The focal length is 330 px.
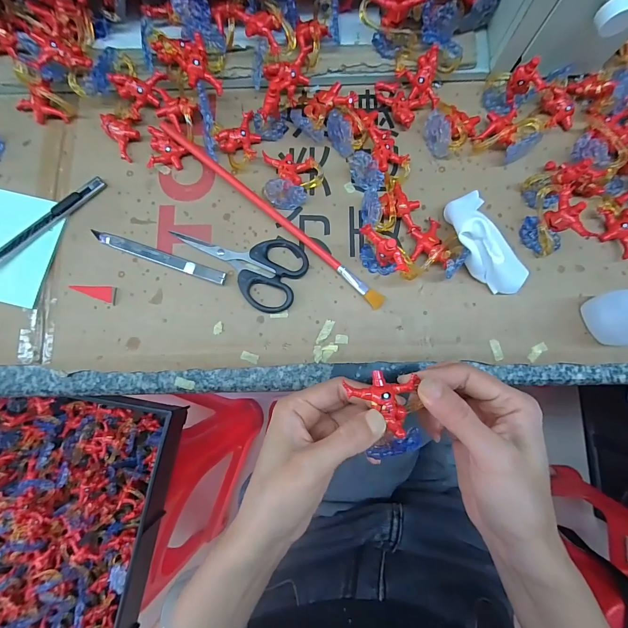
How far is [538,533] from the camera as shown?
18.6 centimetres

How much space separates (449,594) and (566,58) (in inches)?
20.09

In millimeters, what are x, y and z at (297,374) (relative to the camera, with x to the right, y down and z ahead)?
(-14, 54, 294)

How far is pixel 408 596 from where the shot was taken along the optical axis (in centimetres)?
31.1

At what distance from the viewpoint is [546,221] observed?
283 millimetres

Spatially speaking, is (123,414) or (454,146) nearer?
(454,146)

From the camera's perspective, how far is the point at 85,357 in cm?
29.1

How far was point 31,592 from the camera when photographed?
1.513 ft

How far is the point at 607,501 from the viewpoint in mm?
833

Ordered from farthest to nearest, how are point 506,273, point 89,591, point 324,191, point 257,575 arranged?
point 89,591
point 324,191
point 506,273
point 257,575

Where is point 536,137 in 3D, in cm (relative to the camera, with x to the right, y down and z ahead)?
(19.5, -15.5, 28.9)

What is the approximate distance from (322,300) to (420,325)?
9.0 cm

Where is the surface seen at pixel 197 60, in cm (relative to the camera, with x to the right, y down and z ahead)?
(-10.2, -22.3, 28.9)

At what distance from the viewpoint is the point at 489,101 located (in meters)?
0.322

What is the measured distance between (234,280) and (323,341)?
0.097 meters

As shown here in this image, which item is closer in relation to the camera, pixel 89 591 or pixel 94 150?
pixel 94 150

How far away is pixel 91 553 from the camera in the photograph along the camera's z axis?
458 mm

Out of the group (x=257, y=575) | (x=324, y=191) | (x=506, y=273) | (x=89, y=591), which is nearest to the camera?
(x=257, y=575)

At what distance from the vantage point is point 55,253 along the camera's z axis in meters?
0.299

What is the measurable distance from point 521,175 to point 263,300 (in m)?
0.271

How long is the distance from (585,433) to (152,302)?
1.201 meters

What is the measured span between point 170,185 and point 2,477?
0.500 m
